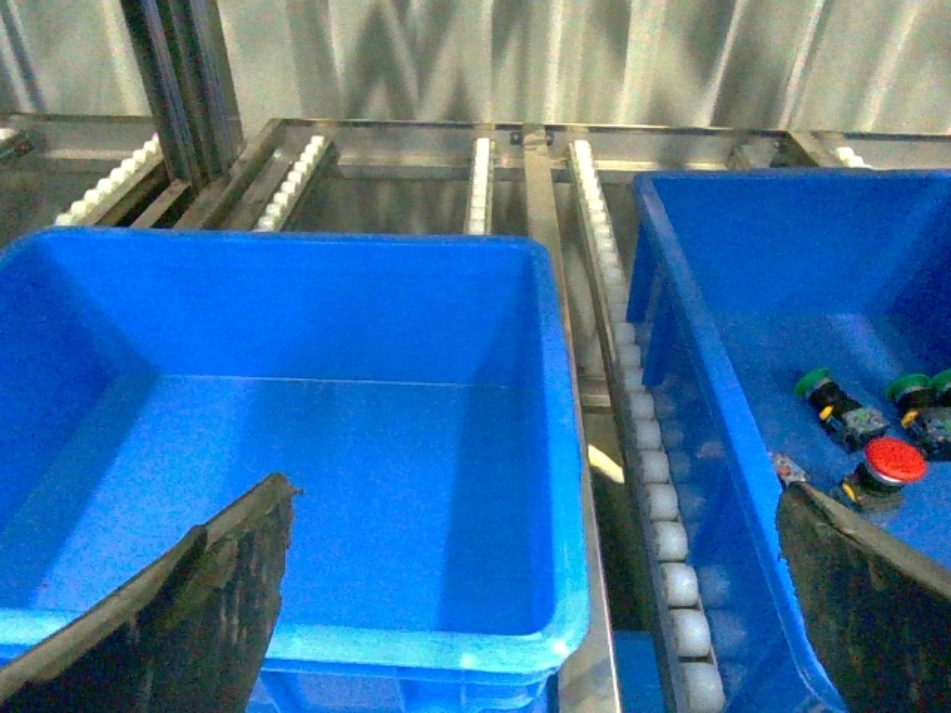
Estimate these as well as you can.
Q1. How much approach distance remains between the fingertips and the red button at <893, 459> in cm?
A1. 26.2

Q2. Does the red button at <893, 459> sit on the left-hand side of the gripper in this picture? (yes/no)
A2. No.

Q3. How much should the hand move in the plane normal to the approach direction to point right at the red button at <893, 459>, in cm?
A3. 30.0 right / 20.8 down

